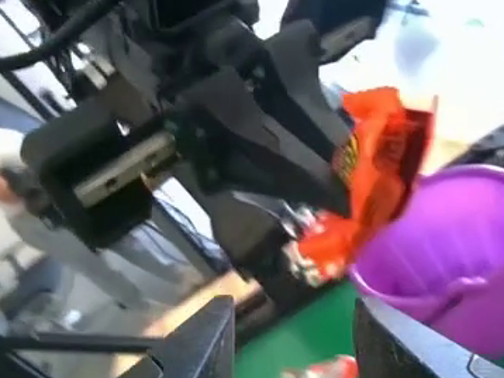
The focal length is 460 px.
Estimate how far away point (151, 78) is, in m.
0.209
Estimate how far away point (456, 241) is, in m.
0.490
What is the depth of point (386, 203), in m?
0.163
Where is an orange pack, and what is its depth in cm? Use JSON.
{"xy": [379, 161], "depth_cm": 15.7}
